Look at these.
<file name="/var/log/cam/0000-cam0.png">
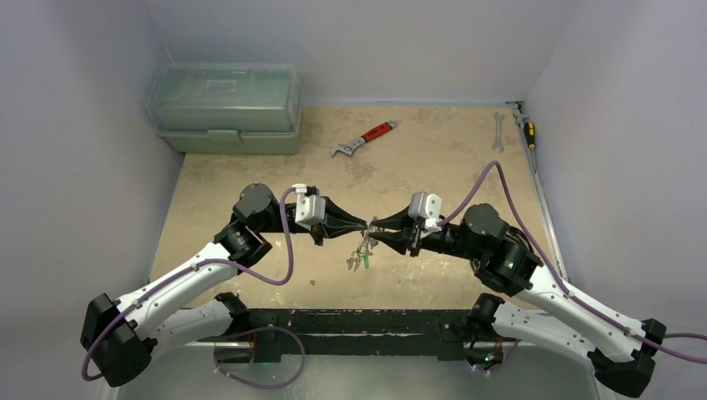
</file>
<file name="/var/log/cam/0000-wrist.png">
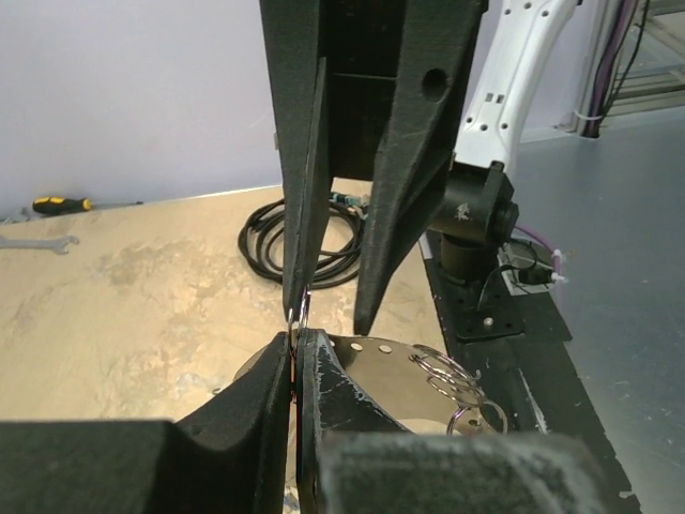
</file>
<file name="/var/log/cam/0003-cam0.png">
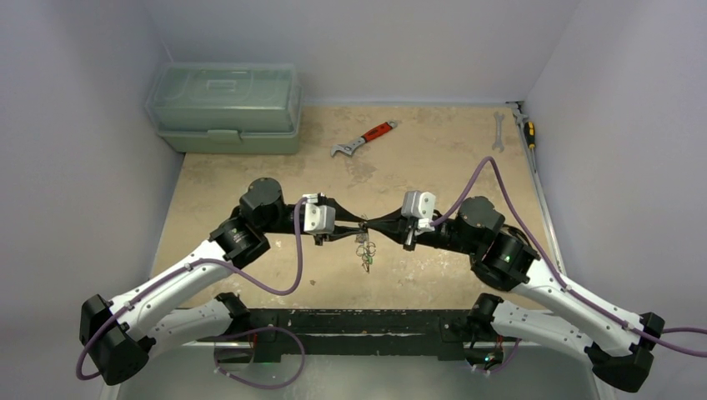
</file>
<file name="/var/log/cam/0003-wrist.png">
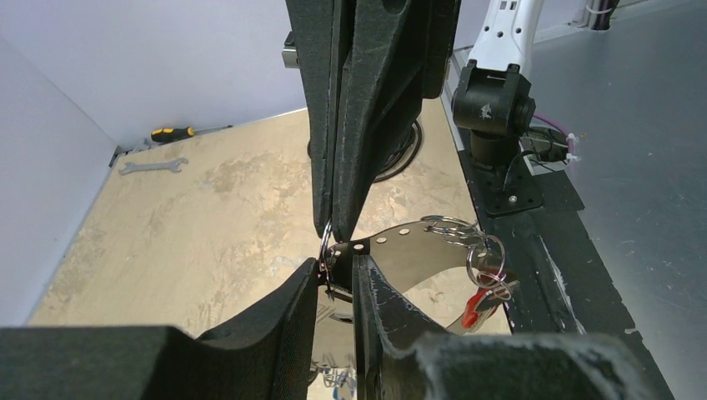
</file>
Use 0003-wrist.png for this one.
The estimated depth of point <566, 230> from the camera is 421 millimeters.
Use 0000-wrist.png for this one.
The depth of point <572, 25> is 642 millimeters.
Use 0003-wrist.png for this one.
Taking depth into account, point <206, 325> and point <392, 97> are 456 millimeters apart.
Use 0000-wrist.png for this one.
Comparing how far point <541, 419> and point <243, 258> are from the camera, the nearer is point <541, 419>.
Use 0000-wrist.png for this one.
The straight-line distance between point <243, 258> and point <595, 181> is 496 millimeters.
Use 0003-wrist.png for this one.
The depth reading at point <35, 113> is 673 millimeters.
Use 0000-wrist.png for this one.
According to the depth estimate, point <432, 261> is 567 millimeters from the camera.
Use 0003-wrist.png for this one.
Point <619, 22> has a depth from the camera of 624 millimeters.
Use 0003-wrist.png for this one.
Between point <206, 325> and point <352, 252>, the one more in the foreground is point <352, 252>.
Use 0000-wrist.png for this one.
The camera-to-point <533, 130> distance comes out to 748 millimeters.
